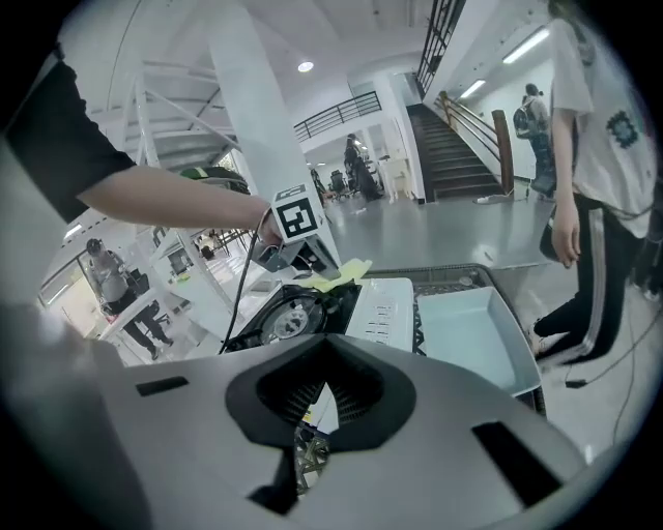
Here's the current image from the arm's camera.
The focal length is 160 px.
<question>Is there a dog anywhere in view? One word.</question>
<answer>No</answer>
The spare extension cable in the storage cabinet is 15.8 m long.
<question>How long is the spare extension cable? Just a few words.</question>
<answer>15.8 m long</answer>
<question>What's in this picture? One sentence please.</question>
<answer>A wide-angle view of a bright indoor space with a portable stove and a pale blue tray in front of the camera, an arm reaching in from the left, and several people and a staircase in the background.</answer>
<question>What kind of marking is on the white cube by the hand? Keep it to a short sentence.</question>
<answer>It has a black and white square fiducial-style marker on it.</answer>
<question>For this image, is the camera closer to the point at (292, 323) or not, when compared with the point at (190, 337)? Reply YES or NO.</question>
<answer>YES</answer>
<question>Tell me the distance from the viewpoint to the point at (272, 269). Answer in cm.</question>
<answer>About 29.8 cm</answer>
<question>Does the burner near (279, 317) fall at a range of less than 72 cm from the camera? Reply YES or NO.</question>
<answer>YES</answer>
